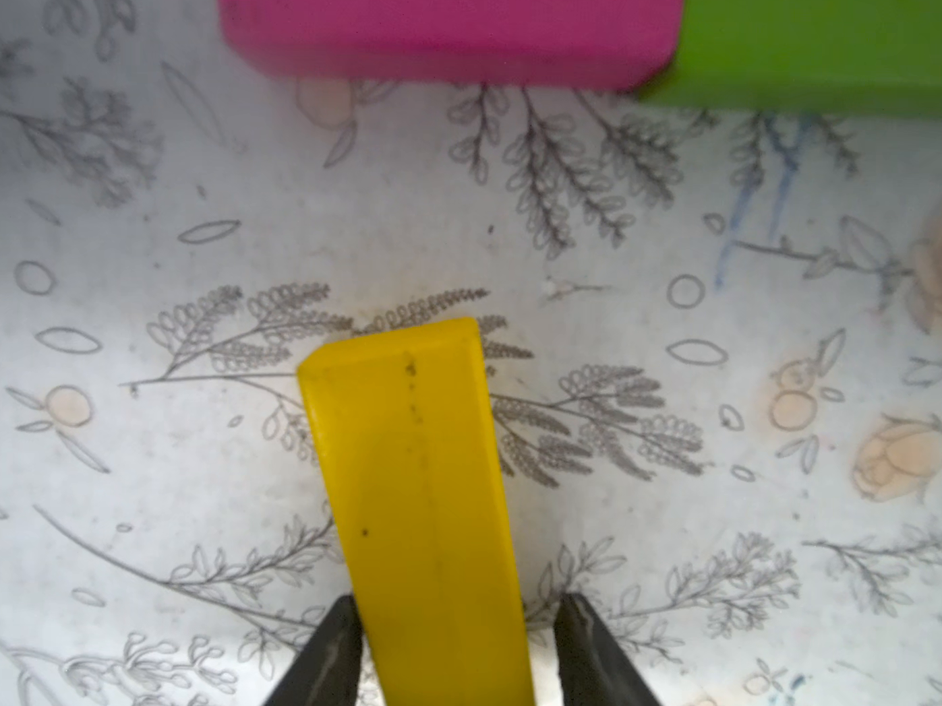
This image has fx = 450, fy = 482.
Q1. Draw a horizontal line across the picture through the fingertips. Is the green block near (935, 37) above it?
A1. yes

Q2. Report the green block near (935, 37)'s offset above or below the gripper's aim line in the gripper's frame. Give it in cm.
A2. up: 9.7 centimeters

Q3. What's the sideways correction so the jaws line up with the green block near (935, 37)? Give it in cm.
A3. right: 6.3 centimeters

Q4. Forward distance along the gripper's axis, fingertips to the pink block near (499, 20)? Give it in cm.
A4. approximately 0.8 centimeters

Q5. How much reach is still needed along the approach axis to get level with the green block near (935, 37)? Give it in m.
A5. approximately 0.010 meters

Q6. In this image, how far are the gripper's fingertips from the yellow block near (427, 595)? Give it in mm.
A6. approximately 17 millimeters

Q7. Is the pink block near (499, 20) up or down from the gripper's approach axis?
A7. up

